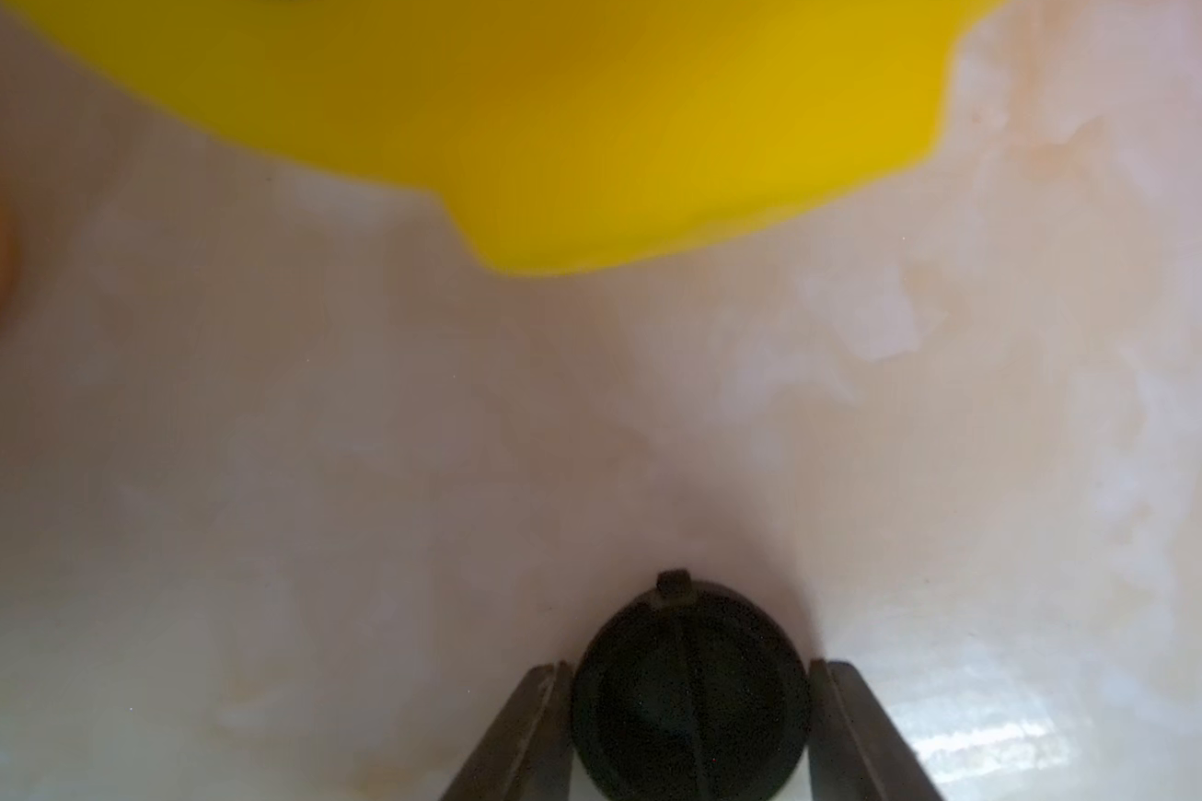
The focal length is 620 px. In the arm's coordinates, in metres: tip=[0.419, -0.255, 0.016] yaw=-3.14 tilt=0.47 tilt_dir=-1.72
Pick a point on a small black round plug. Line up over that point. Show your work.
Small black round plug: at (688, 724)
Going straight down, the gripper lands at: (683, 702)
Error right in the image ≈ 0.000 m
Error up in the image ≈ -0.001 m
Image right, in the arm's axes = (cos(yaw), sin(yaw)) = (cos(-3.14), sin(-3.14)) = (-1.000, -0.002)
Image up, in the arm's axes = (-sin(yaw), cos(yaw)) = (0.002, -1.000)
Move = error right * image right + error up * image up = 0.000 * (-1.000, -0.002) + (-0.001) * (0.002, -1.000) = (0.000, 0.001) m
Target = tip + move = (0.419, -0.255) + (0.000, 0.001) = (0.419, -0.254) m
Distance to move = sqrt(0.000^2 + 0.001^2) = 0.001 m
Lined up before the move (within 0.02 m)? 0.001 < 0.02, so yes
